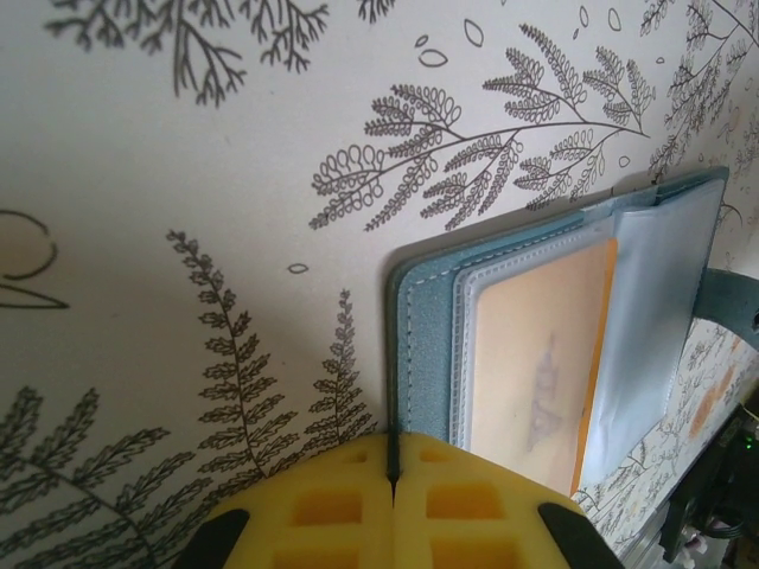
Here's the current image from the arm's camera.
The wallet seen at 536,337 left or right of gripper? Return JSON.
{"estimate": "right"}

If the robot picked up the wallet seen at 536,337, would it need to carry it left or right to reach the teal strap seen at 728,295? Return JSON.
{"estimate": "right"}

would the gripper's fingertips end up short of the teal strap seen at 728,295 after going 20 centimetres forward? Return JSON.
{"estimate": false}

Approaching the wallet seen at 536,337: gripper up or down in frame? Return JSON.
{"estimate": "up"}

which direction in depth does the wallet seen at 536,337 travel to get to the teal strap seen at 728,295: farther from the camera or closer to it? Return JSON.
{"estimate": "farther"}

